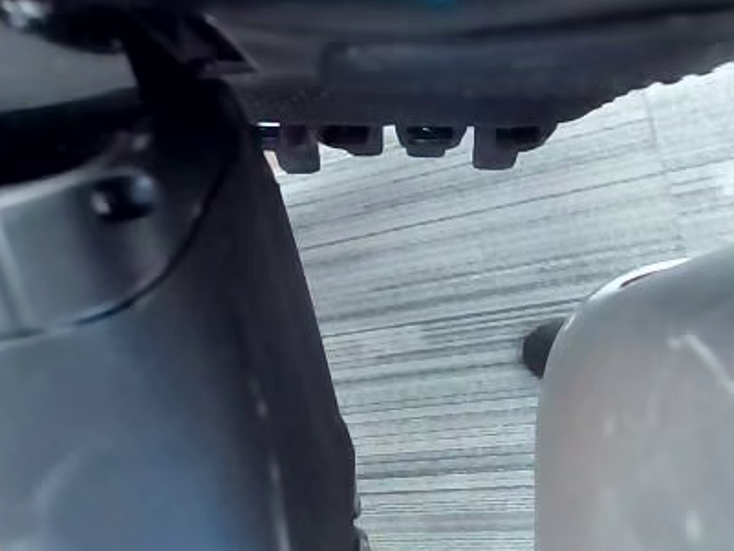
Relative to the camera, is the spot at pixel [434, 515] nearer than the spot at pixel [215, 390]?
Options: Yes | No
No
How far apart, point to point, are the spot at pixel [434, 515] and the spot at pixel [663, 475]?
Options: 33.8 inches | 9.9 inches | 22.4 inches | 14.9 inches
22.4 inches
In this picture, how far from the camera is the spot at pixel [323, 85]?
Options: 2.8 inches | 1.7 inches | 1.0 inches
2.8 inches
